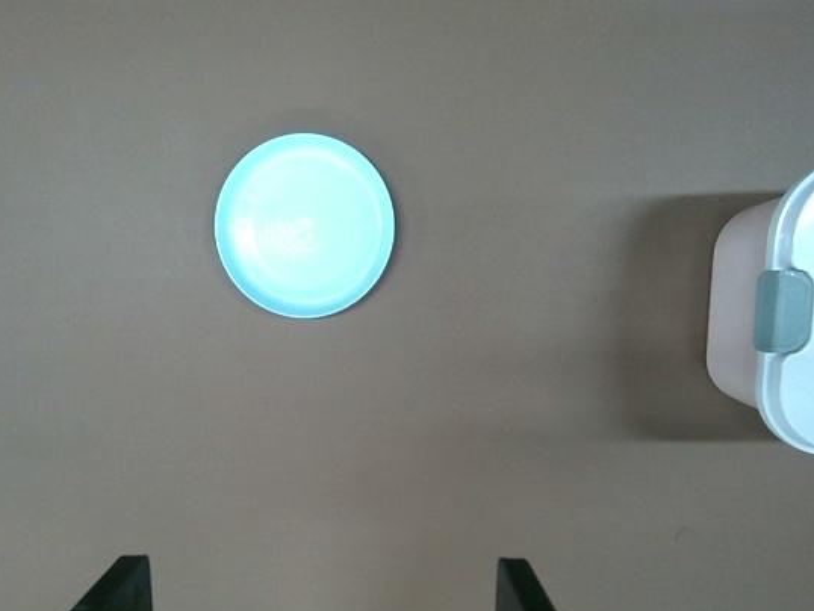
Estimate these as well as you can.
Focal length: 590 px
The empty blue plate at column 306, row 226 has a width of 187 mm.
